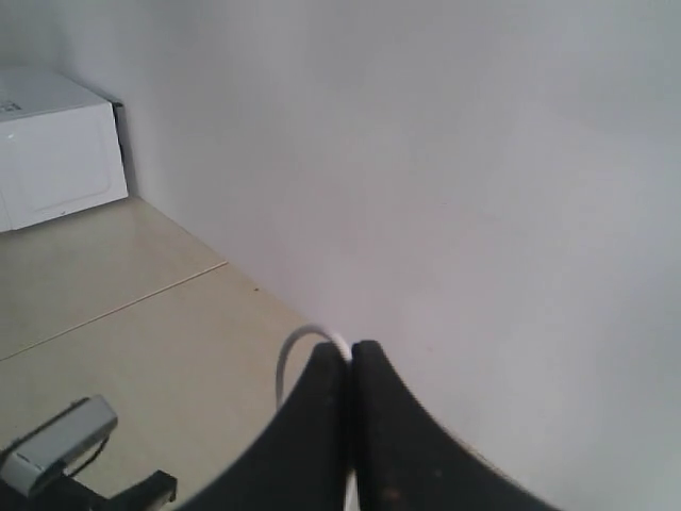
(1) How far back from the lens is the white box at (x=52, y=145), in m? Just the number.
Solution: 1.160
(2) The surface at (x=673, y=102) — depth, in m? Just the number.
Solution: 0.435
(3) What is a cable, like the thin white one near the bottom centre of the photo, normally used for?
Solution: It is normally used to carry electrical power or signals.
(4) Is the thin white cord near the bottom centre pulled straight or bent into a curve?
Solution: Bent into a curve
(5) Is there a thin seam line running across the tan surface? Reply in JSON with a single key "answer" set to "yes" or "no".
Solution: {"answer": "yes"}
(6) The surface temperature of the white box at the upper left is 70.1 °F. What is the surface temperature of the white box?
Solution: 70.1 °F
